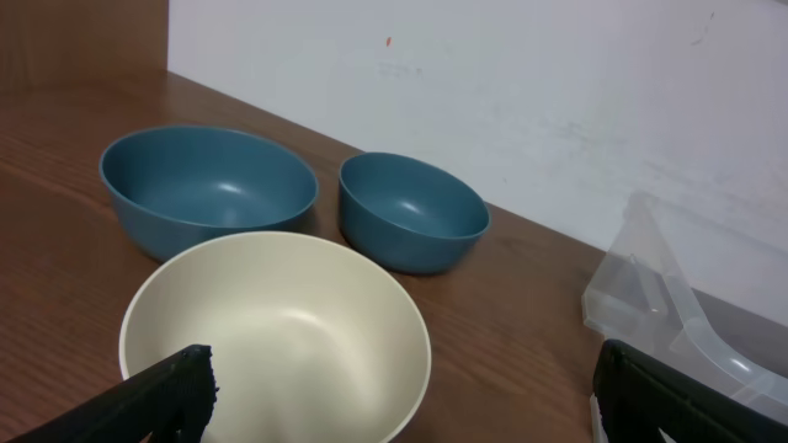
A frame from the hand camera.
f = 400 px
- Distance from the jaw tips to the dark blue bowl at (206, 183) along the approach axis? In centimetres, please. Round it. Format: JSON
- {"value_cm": 31}
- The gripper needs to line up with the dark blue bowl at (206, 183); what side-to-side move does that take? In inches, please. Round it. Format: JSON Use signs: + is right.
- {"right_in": -8}
